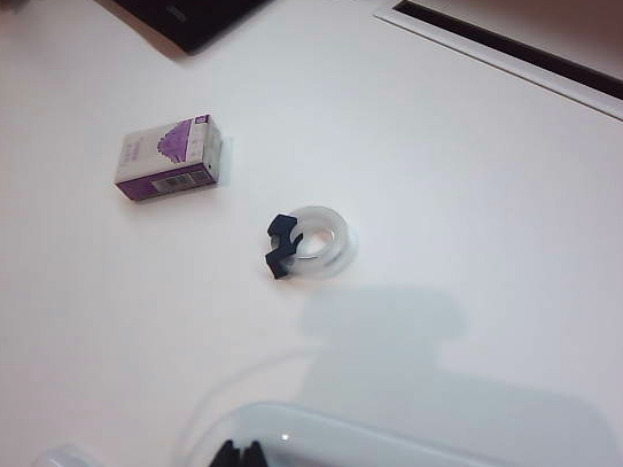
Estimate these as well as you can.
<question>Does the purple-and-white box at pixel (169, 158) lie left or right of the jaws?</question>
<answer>Left for the purple-and-white box at pixel (169, 158).</answer>
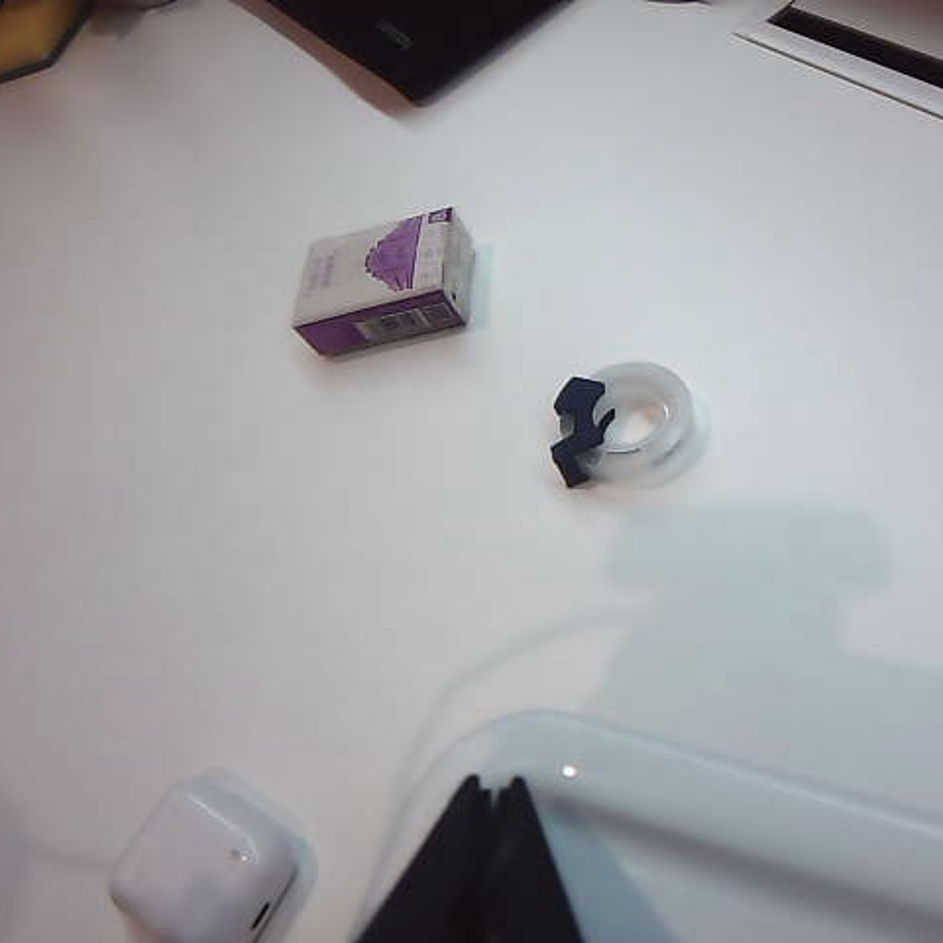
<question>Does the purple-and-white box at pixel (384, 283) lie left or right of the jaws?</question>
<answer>Left for the purple-and-white box at pixel (384, 283).</answer>
